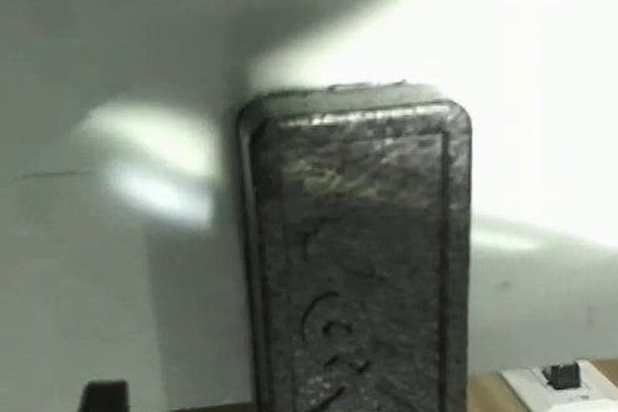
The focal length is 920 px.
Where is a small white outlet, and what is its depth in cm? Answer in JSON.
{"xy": [590, 402], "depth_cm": 76.4}
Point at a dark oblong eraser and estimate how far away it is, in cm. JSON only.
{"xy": [356, 151], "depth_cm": 20.2}
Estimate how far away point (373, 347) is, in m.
0.217
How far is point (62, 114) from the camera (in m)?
0.229
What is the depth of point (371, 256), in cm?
20.9
